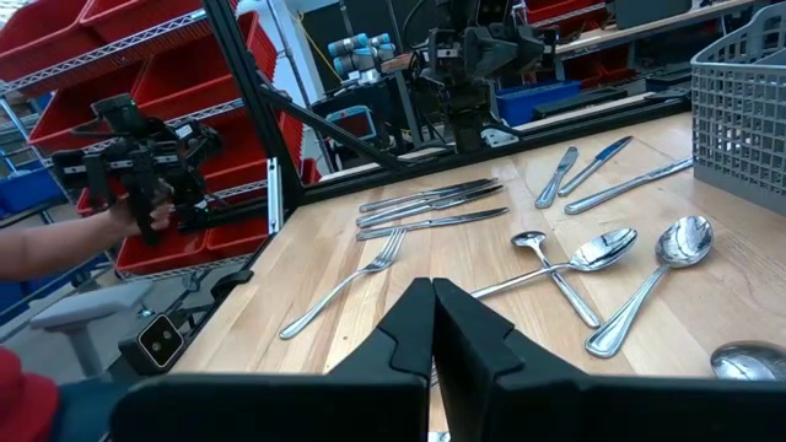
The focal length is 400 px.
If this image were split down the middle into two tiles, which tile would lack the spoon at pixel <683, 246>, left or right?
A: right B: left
B
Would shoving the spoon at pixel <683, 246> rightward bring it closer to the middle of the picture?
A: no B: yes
A
